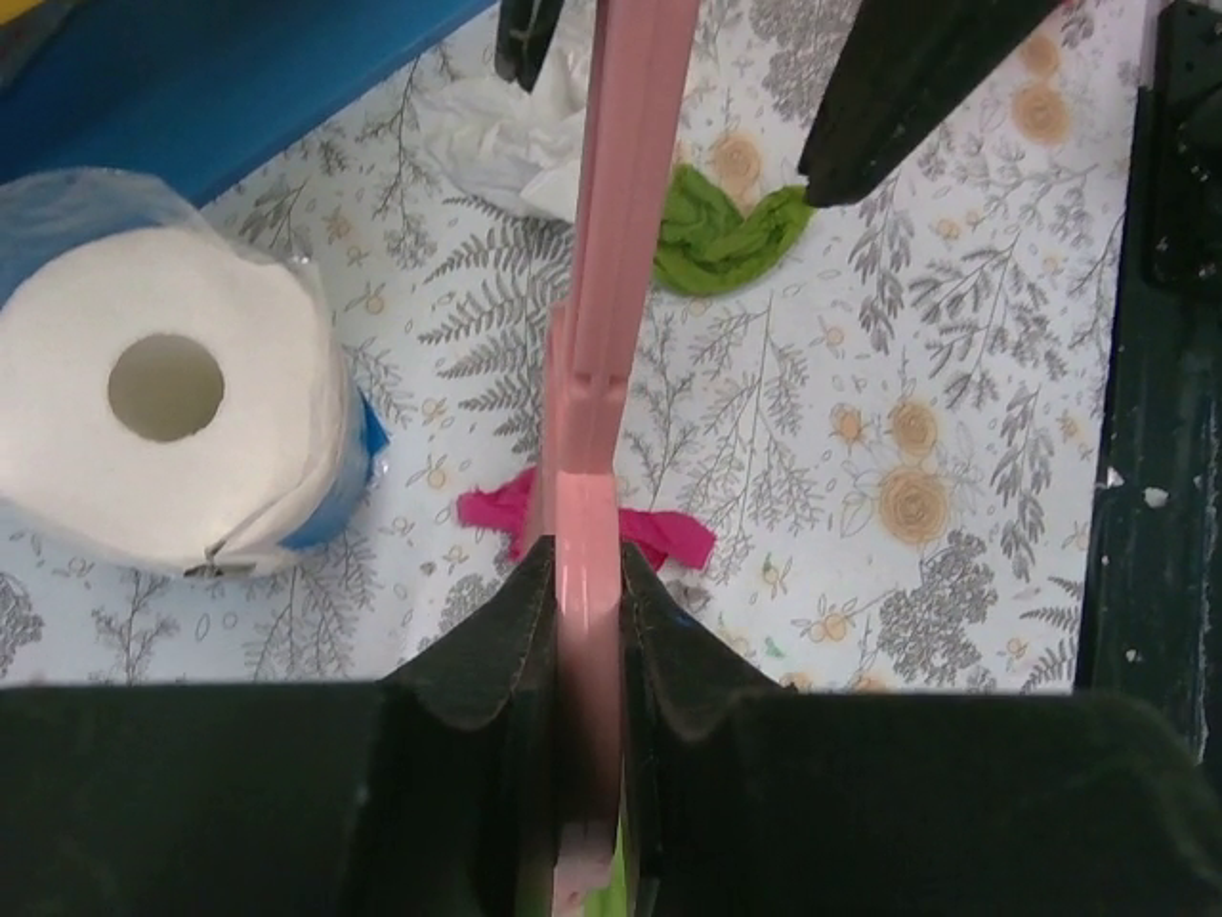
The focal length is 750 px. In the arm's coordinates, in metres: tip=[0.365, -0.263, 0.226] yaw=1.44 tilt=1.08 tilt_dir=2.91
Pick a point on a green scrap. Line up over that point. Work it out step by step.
Green scrap: at (715, 249)
Where the gripper would land: (589, 555)
Offset right in the image ≈ 0.095 m
Offset up in the image ≈ 0.169 m
Image right, in the arm's axes = (cos(yaw), sin(yaw)) = (cos(1.44), sin(1.44)) = (0.130, 0.991)
Image up, in the arm's axes = (-sin(yaw), cos(yaw)) = (-0.991, 0.130)
Move = offset right × image right + offset up × image up = 0.095 × (0.130, 0.991) + 0.169 × (-0.991, 0.130) = (-0.155, 0.116) m
Goal = tip + move = (0.365, -0.263) + (-0.155, 0.116) = (0.210, -0.147) m
Length of the move = √((-0.155)² + 0.116²) = 0.194 m
Lined up before the move (within 0.02 m)? 0.194 ≥ 0.02, so no
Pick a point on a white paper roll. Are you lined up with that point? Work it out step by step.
White paper roll: at (180, 396)
Where the gripper would land: (589, 555)
Offset right in the image ≈ -0.115 m
Offset up in the image ≈ 0.055 m
Image right, in the arm's axes = (cos(yaw), sin(yaw)) = (cos(1.44), sin(1.44)) = (0.130, 0.991)
Image up, in the arm's axes = (-sin(yaw), cos(yaw)) = (-0.991, 0.130)
Move = offset right × image right + offset up × image up = -0.115 × (0.130, 0.991) + 0.055 × (-0.991, 0.130) = (-0.069, -0.107) m
Goal = tip + move = (0.365, -0.263) + (-0.069, -0.107) = (0.296, -0.370) m
Length of the move = √((-0.069)² + (-0.107)²) = 0.127 m
Lined up (within 0.02 m)? 0.127 ≥ 0.02, so no
